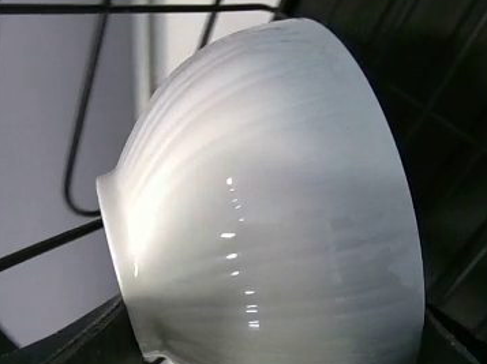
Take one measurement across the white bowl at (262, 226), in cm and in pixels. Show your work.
Physical size ≈ 7.1 cm
Opposite edges: (114, 268), (410, 190)
Size in pixels = √((410 − 114)² + (268 − 190)²) = 306 px
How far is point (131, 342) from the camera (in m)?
0.129
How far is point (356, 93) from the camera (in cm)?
11.8
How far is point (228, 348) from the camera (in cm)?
12.2
